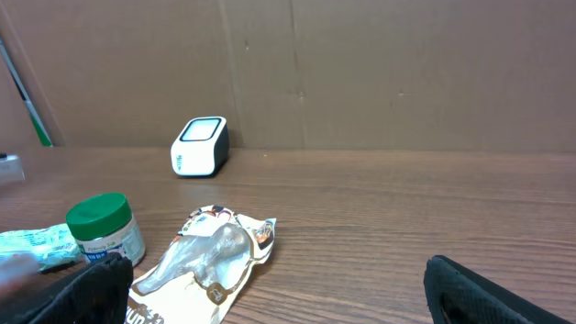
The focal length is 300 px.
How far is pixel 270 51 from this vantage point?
23.11 inches

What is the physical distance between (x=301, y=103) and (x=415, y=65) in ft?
0.73

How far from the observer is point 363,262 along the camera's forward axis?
0.34 metres

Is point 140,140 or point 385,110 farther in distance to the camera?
point 140,140

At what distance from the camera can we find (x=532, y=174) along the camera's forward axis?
1.535ft

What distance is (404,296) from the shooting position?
0.30 m

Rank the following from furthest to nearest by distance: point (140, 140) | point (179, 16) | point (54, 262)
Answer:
point (140, 140), point (179, 16), point (54, 262)

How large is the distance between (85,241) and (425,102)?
0.56 m

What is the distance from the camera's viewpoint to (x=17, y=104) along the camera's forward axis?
89.0 cm

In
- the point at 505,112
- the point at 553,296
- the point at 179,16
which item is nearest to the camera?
the point at 553,296

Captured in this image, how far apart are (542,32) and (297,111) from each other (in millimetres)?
416

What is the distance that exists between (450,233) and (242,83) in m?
0.47

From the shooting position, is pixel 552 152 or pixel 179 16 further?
pixel 179 16

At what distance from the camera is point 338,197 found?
46.7 cm

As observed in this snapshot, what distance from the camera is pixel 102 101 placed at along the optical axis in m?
0.78

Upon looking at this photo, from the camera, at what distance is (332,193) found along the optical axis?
48.3cm

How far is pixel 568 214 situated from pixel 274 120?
493 millimetres

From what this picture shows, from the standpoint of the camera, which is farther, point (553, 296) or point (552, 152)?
point (552, 152)

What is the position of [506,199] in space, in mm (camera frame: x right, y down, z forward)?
(306, 53, 418)

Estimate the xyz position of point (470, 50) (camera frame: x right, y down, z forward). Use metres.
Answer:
(0.302, -0.184, 0.493)

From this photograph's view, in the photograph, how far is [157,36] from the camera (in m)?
0.65

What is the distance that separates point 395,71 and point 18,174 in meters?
0.56

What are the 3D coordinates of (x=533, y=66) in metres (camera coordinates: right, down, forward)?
(0.394, -0.153, 0.477)
